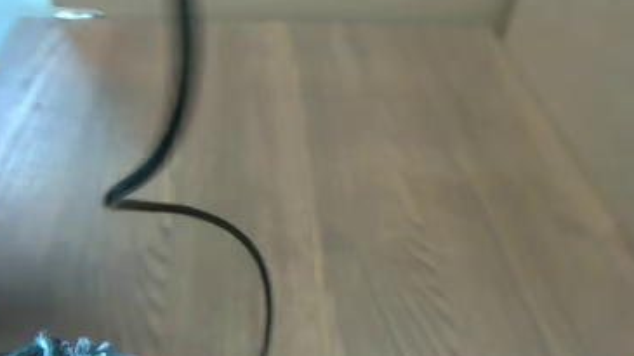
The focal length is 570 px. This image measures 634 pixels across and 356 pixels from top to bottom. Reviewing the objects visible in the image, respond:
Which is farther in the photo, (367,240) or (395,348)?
(367,240)

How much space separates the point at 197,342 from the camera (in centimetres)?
53.9

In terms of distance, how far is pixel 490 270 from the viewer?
62.5 cm

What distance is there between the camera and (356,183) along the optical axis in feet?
2.330

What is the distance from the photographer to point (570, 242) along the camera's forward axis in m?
0.664

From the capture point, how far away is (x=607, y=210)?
70.6 centimetres

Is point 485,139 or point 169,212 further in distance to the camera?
point 485,139

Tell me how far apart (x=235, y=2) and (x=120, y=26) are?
0.619 ft

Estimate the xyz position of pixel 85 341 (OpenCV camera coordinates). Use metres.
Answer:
(-0.208, 0.148, 0.533)

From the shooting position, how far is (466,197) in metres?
0.706

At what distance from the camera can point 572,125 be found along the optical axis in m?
0.792

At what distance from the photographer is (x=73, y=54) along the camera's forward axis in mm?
864

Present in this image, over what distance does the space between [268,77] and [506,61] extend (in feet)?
1.371

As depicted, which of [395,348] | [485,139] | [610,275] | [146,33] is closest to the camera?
[395,348]

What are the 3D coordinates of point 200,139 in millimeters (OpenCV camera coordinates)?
(-149, -50, 749)

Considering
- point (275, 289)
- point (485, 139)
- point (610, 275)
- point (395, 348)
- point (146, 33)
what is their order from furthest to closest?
point (146, 33) > point (485, 139) > point (610, 275) > point (275, 289) > point (395, 348)

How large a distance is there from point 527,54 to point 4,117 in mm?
782

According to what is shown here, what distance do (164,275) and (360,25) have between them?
602 millimetres

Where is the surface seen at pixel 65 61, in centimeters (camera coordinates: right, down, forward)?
(-36.6, -17.1, 85.1)

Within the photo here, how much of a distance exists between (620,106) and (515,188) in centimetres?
16.8

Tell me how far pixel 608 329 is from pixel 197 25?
75.8cm

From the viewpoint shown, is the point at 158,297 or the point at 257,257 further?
the point at 257,257

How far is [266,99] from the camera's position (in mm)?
820
